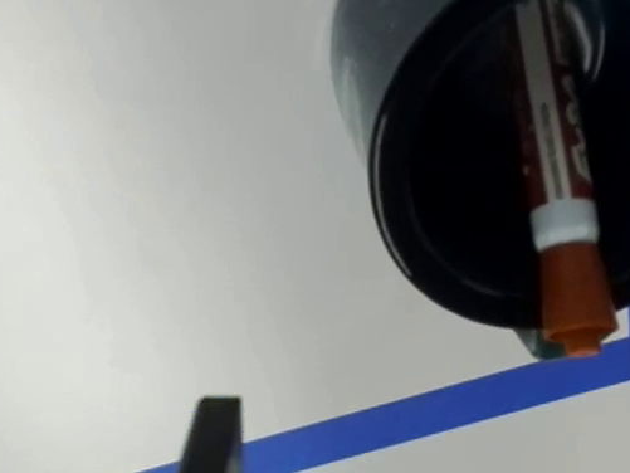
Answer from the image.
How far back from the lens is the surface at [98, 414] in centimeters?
35.9 centimetres

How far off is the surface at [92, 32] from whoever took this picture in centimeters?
29.1 centimetres

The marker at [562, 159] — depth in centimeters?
24.2 centimetres

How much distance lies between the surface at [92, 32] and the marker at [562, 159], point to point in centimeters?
14.8 centimetres

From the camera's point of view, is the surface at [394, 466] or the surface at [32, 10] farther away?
the surface at [394, 466]

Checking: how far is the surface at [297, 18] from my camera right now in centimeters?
29.8 centimetres

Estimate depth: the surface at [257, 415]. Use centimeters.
37.1 centimetres

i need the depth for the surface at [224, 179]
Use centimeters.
32.1 centimetres

